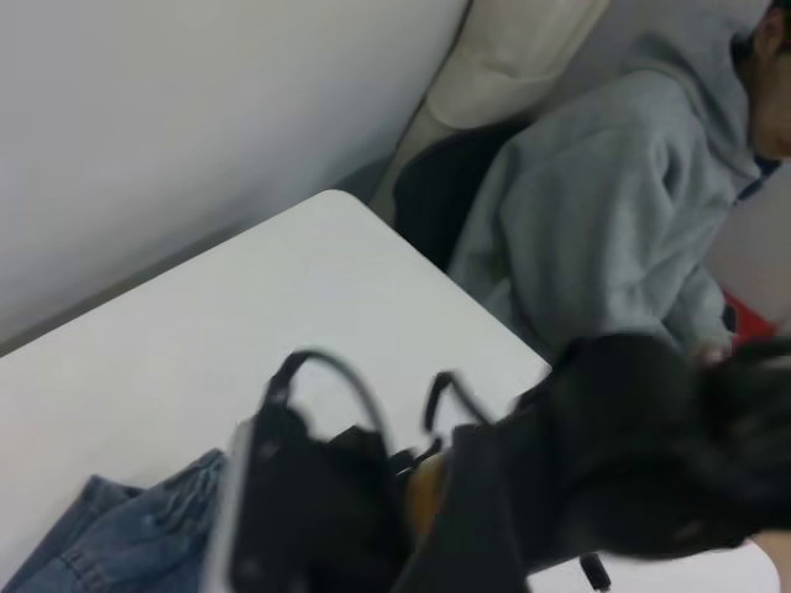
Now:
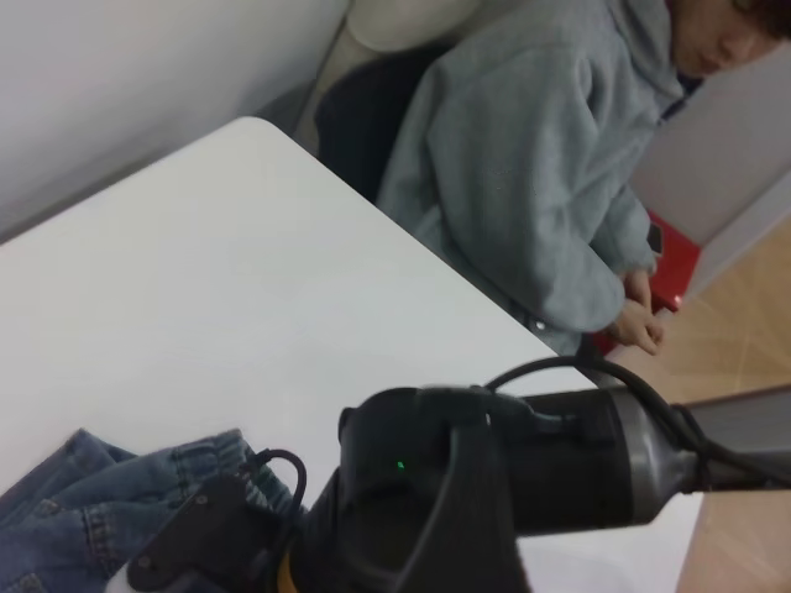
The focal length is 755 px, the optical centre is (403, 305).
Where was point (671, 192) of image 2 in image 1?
[746, 271]
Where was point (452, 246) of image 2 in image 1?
[522, 319]
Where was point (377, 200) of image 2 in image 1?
[448, 271]
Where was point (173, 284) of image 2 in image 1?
[253, 347]
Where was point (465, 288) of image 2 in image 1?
[535, 361]
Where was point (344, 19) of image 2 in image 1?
[424, 97]
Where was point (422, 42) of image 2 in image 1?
[497, 121]
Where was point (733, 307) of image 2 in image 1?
out of view
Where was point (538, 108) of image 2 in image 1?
[612, 186]
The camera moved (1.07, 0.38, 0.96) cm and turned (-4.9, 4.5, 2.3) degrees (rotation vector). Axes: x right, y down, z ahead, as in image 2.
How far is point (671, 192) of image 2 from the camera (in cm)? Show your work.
Match in image 1: (746, 271)
Lens distortion: small
Corrected for the turn = (746, 271) rotated by (4.9, -4.5, -2.3) degrees = (676, 196)
Parallax in x = 676 - 671 = 5 px, too small to triangulate
Estimated depth: about 131.6 cm
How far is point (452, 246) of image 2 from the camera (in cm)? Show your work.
Match in image 1: (522, 319)
Lens distortion: small
Corrected for the turn = (522, 319) rotated by (4.9, -4.5, -2.3) degrees = (461, 251)
Parallax in x = 461 - 452 = 9 px, too small to triangulate
Estimated depth: about 92.2 cm
